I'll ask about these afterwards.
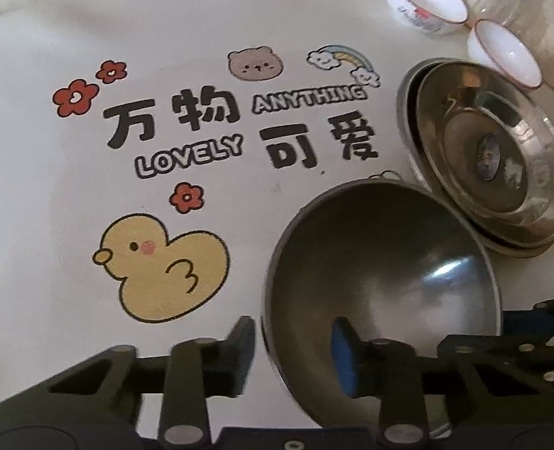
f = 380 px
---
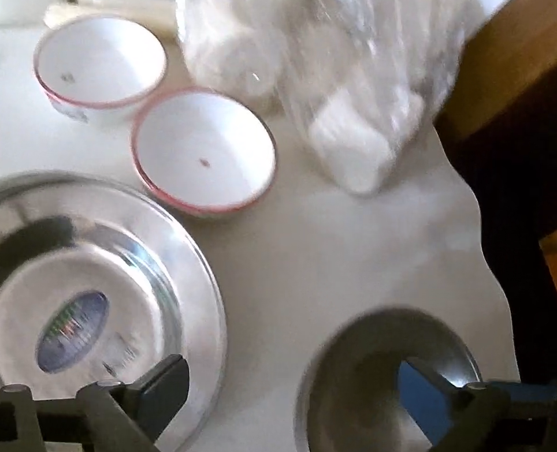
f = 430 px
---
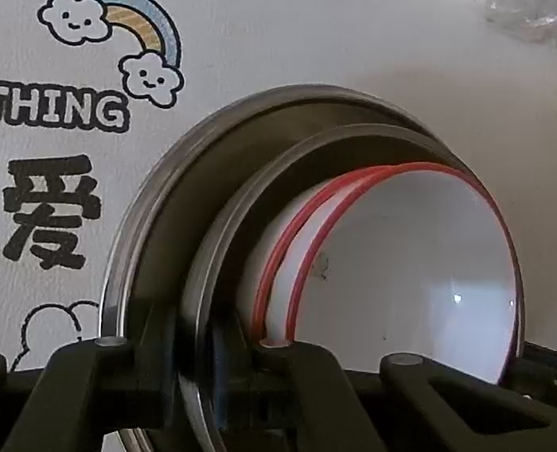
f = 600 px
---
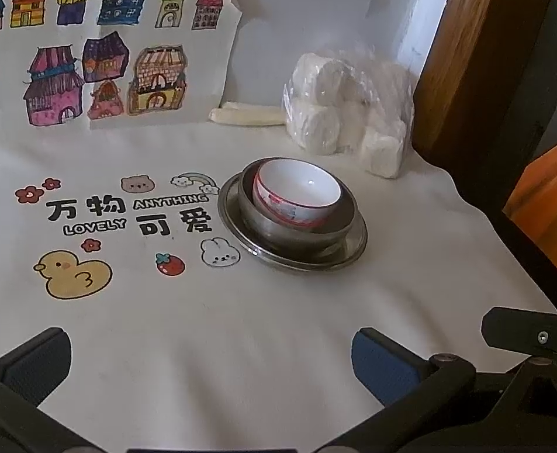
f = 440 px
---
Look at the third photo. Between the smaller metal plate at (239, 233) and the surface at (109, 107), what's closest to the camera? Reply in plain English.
The smaller metal plate at (239, 233) is closest.

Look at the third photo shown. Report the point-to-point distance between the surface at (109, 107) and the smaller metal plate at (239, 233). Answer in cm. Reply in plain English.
That's roughly 8.3 cm.

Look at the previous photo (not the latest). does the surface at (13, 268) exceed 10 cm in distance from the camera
yep

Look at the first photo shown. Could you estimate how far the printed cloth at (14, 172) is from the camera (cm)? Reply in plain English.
Its depth is about 18.8 cm.

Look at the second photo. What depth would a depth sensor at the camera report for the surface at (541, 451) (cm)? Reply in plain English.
It's 5.9 cm away.

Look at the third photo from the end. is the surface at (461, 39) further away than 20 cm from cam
yep

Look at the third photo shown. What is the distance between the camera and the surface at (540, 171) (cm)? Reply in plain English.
Estimated at 30.8 cm.

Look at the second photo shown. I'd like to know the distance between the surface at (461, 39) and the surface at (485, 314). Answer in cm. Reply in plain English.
The distance is about 22.3 cm.

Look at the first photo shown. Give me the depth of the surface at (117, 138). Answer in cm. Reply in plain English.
About 21.1 cm from the camera.

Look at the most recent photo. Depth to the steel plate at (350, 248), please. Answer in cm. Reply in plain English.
45.7 cm or so.

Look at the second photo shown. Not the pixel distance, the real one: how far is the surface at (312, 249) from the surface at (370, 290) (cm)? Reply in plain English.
The distance is about 5.1 cm.

